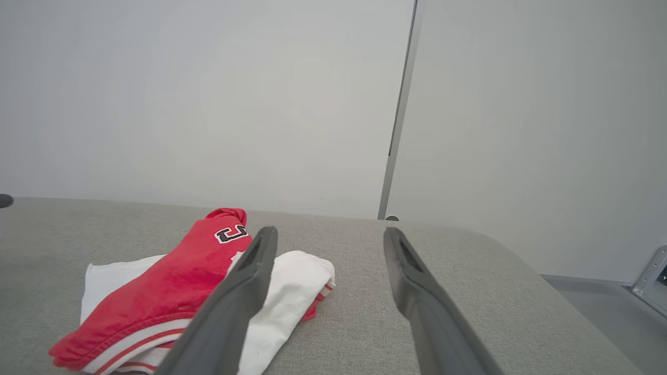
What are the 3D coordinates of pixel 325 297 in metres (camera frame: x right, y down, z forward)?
(-0.010, 0.123, 0.300)

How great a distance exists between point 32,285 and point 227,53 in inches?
21.11

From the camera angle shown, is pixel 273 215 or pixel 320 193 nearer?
pixel 273 215

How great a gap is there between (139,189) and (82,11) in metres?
0.436

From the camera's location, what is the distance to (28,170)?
0.695 meters

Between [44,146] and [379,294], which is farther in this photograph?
[44,146]

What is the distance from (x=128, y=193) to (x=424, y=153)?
813 mm

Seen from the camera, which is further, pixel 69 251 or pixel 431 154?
pixel 431 154

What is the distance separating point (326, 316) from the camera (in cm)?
28.0

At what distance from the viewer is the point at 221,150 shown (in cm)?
68.3

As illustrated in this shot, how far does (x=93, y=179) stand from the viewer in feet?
2.318

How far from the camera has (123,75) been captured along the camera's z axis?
610 millimetres

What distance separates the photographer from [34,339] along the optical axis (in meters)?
0.215

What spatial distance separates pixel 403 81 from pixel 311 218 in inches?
15.61

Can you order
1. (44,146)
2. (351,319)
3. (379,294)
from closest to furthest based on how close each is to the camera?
(351,319) < (379,294) < (44,146)

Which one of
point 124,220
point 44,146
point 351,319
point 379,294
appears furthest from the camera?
point 44,146

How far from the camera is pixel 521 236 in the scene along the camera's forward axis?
2.674 ft

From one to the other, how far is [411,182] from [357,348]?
54.5 centimetres

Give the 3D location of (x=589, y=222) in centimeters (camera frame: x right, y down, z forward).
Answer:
(77.0, 10.6, 80.1)

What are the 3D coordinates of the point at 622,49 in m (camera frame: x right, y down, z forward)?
(0.700, -0.335, 0.624)

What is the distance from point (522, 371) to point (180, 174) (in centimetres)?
77.0

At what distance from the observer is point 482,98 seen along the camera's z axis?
66.0cm

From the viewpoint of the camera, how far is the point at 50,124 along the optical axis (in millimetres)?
648
